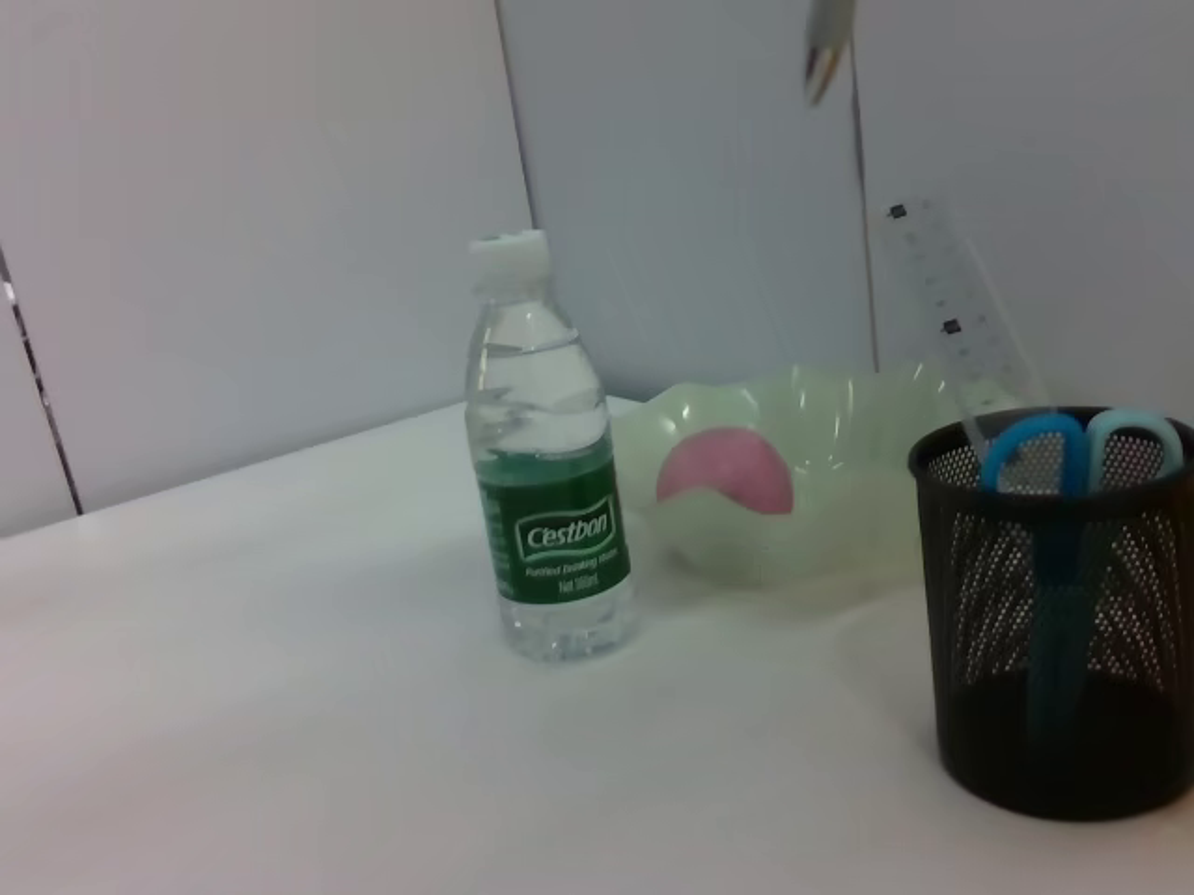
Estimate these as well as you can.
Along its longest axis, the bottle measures 0.176 metres.
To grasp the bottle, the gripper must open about 0.058 metres.
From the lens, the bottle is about 0.450 metres away.
